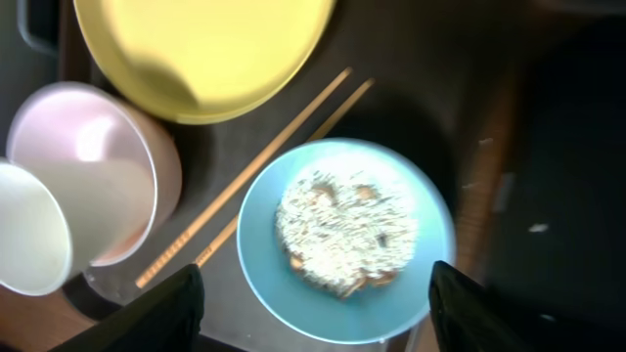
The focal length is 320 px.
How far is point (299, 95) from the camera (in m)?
0.22
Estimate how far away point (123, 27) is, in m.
0.23
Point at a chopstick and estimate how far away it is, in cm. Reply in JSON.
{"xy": [151, 272], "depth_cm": 26.6}
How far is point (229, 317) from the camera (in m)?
0.26
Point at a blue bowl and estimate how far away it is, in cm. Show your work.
Position in the image: (362, 319)
Opposite edges: (301, 331), (386, 147)
Size in the image = sqrt((386 - 301)^2 + (331 - 147)^2) = 203 px
Physical size: about 12.1 cm
Distance from the camera = focal length * physical size / size in the image = 320 * 12.1 / 203 = 19.1 cm
